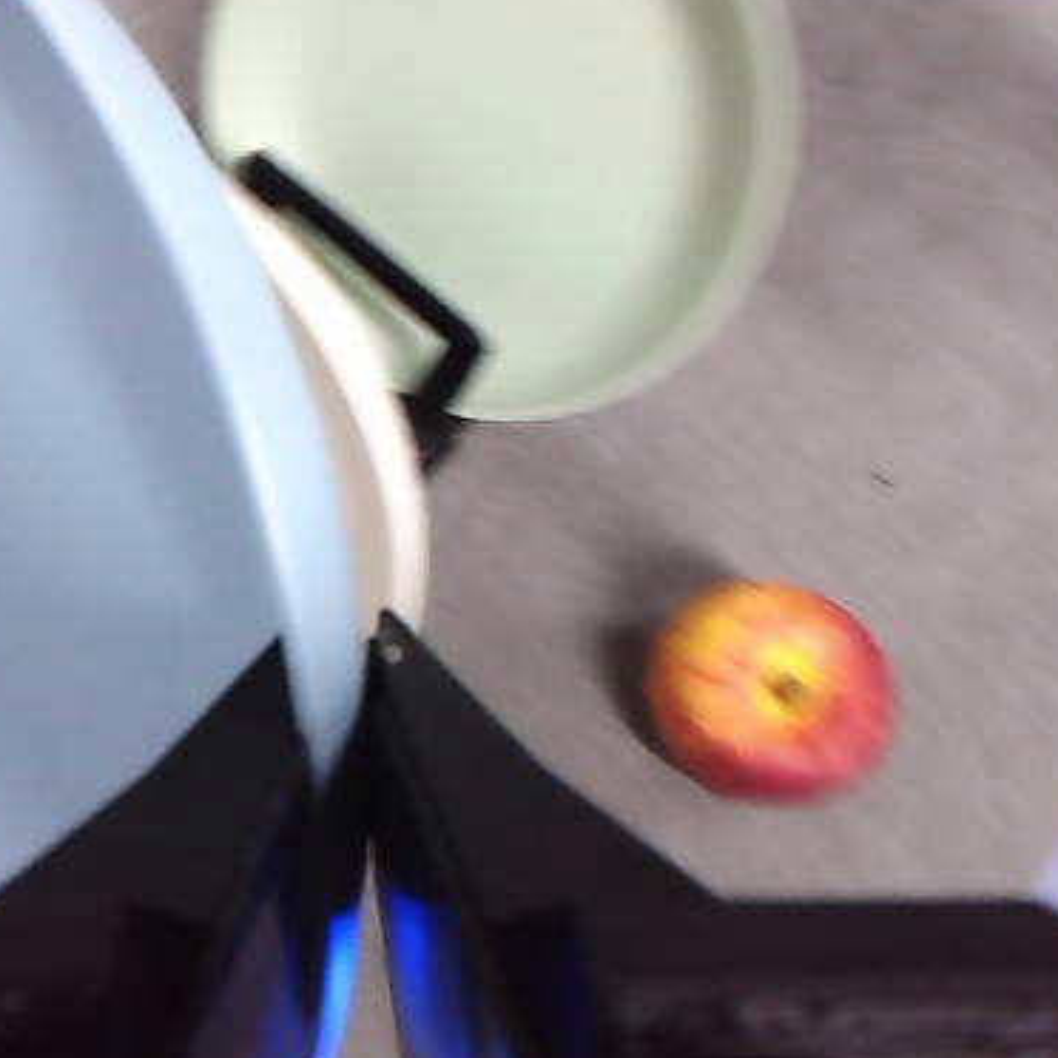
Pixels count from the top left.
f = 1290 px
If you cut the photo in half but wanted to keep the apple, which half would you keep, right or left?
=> right
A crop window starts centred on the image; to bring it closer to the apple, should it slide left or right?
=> right
